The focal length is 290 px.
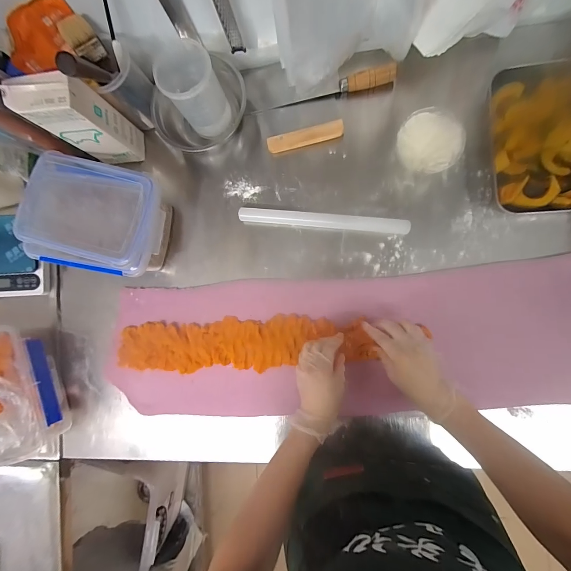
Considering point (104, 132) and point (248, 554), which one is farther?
point (104, 132)

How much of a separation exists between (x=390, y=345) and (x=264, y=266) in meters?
0.278

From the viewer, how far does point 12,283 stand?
623 millimetres

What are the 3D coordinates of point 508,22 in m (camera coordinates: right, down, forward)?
(0.358, -0.422, 0.469)

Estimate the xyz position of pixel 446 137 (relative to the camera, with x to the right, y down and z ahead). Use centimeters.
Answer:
(28.1, -25.9, 51.0)

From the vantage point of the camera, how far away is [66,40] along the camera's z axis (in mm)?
477

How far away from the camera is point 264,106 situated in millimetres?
703

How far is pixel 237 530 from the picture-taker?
36.2 centimetres

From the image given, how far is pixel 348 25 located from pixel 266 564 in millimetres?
783

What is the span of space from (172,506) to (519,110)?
1.532 m

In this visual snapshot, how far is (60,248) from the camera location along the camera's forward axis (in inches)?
21.47

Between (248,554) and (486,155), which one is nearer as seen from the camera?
(248,554)

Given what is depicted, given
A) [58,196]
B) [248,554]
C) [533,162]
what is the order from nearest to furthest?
[248,554] < [533,162] < [58,196]

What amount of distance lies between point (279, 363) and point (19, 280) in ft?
1.898

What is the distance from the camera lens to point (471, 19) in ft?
1.487

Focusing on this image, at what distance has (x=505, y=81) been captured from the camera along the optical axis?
49.6 centimetres

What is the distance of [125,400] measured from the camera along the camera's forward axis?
0.624 metres

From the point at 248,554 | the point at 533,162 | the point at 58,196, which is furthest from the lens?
the point at 58,196

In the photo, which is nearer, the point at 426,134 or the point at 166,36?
the point at 426,134

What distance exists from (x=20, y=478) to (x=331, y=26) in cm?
105.8

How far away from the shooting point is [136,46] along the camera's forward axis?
0.546 m

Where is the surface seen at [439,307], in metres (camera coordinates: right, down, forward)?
(0.283, 0.040, 0.536)

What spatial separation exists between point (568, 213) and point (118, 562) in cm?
173.6
